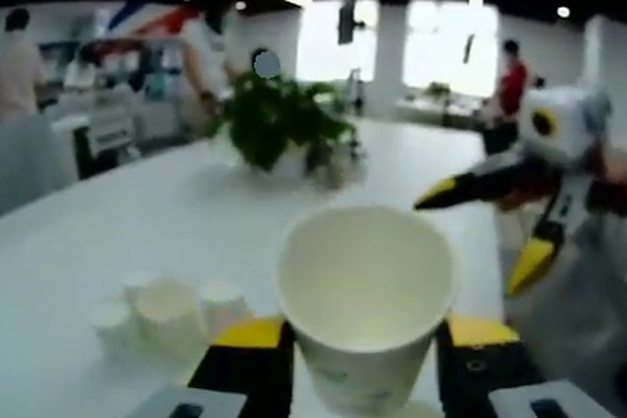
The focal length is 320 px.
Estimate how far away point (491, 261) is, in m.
0.552
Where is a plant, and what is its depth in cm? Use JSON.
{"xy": [269, 115], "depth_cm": 70.8}
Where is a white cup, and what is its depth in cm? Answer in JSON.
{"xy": [223, 307], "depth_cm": 29.6}
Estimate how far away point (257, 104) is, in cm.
70.6
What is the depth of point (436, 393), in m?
0.288
